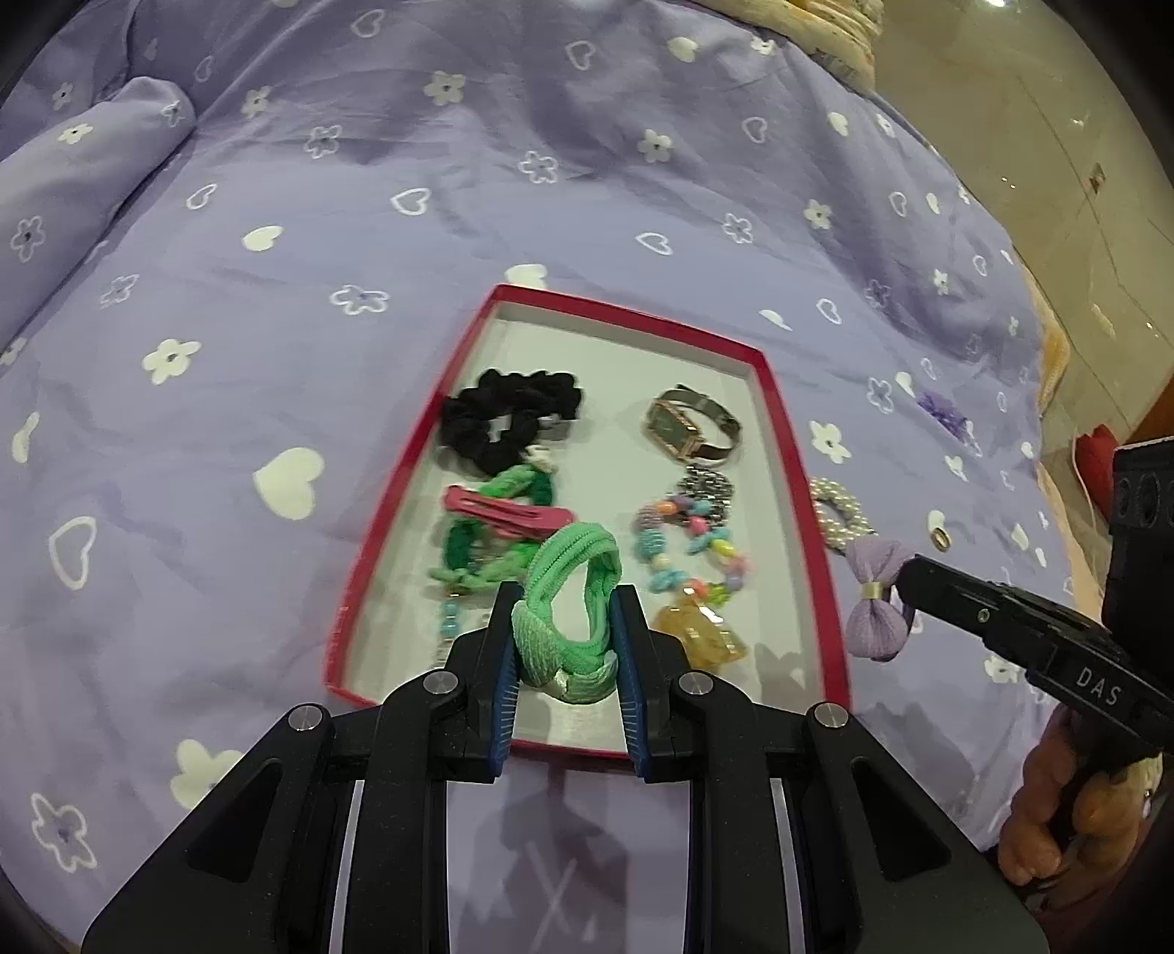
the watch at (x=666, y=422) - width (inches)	2.2
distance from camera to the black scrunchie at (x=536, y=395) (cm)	23.8
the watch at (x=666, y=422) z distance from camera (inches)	10.4
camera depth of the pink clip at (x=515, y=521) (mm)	192
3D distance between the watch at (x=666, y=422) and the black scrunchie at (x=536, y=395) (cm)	8.1
